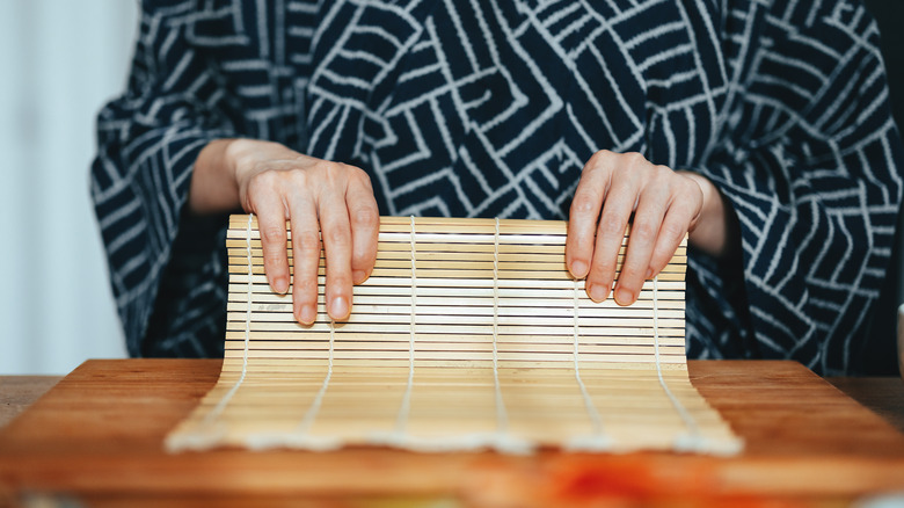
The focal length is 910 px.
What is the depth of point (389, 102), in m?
0.628
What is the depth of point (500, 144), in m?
0.620
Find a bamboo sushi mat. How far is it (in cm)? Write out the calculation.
Pixel: (458, 355)
Edge pixels: (226, 350), (680, 355)
Apparent size = √((680 - 226)² + (355 - 350)²) = 454 px
Real size ≈ 24.0 cm
Distance from the camera = focal length × real size / apparent size = 910 × 24.0 / 454 = 48.1 cm
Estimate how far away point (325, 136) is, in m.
0.619
